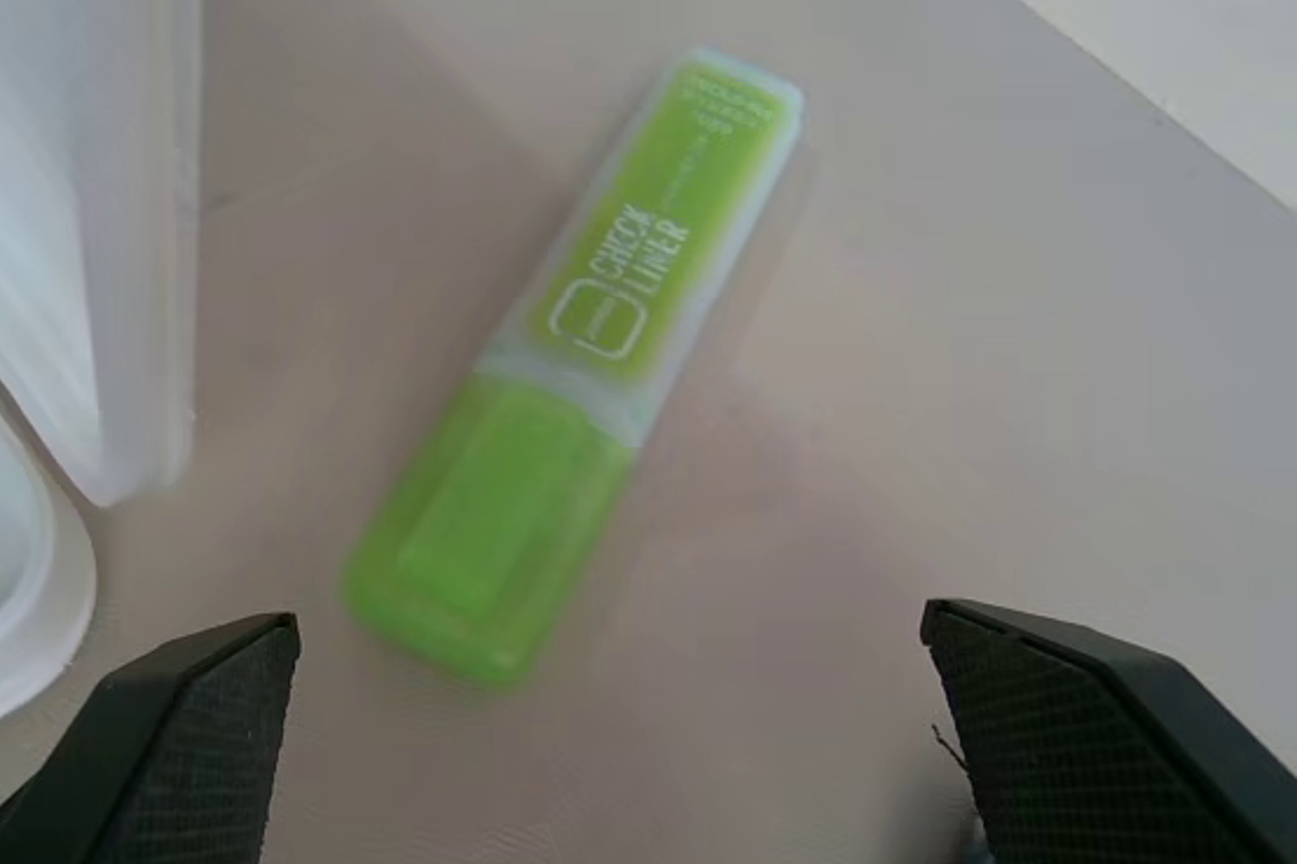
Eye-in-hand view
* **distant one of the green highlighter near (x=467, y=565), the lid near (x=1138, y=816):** the green highlighter
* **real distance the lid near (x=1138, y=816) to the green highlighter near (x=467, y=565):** 7 cm
